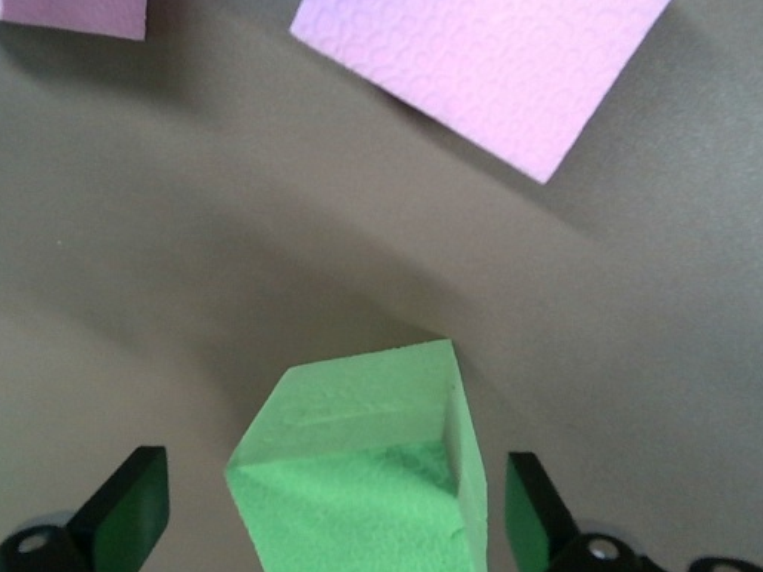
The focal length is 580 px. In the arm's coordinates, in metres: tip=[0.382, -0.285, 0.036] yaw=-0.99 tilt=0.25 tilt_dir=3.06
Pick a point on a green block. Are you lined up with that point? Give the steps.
Green block: at (357, 483)
Going straight down, the gripper lands at: (337, 481)
Error right in the picture ≈ 0.009 m
Error up in the picture ≈ 0.012 m
Picture right, in the arm's axes = (cos(yaw), sin(yaw)) = (cos(-0.99), sin(-0.99)) = (0.549, -0.836)
Picture up, in the arm's axes = (-sin(yaw), cos(yaw)) = (0.836, 0.549)
Move = error right × picture right + error up × picture up = 0.009 × (0.549, -0.836) + 0.012 × (0.836, 0.549) = (0.015, -0.001) m
Target = tip + move = (0.382, -0.285) + (0.015, -0.001) = (0.397, -0.286) m
Distance to move = √(0.015² + (-0.001)²) = 0.015 m
Lined up (within 0.02 m)? 0.015 < 0.02, so yes
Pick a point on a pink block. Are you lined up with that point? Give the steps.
Pink block: at (498, 14)
Going straight down, the gripper lands at: (337, 481)
Error right in the picture ≈ 0.039 m
Error up in the picture ≈ 0.120 m
Picture right, in the arm's axes = (cos(yaw), sin(yaw)) = (cos(-0.99), sin(-0.99)) = (0.549, -0.836)
Picture up, in the arm's axes = (-sin(yaw), cos(yaw)) = (0.836, 0.549)
Move = error right × picture right + error up × picture up = 0.039 × (0.549, -0.836) + 0.120 × (0.836, 0.549) = (0.122, 0.033) m
Target = tip + move = (0.382, -0.285) + (0.122, 0.033) = (0.504, -0.252) m
Distance to move = √(0.122² + 0.033²) = 0.126 m
Lined up (within 0.02 m)? 0.126 ≥ 0.02, so no
